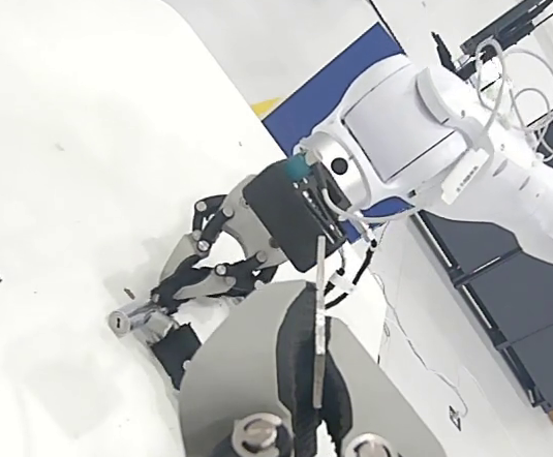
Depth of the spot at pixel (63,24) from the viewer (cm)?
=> 55.3 cm
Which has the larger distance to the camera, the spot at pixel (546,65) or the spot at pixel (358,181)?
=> the spot at pixel (546,65)
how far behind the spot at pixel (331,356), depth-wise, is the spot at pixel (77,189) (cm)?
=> 30.0 cm
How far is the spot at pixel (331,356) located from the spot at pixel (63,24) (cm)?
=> 54.8 cm
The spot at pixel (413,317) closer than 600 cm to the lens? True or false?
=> true
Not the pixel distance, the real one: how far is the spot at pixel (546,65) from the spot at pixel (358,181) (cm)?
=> 607.2 cm
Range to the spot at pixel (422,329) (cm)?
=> 309.8 cm
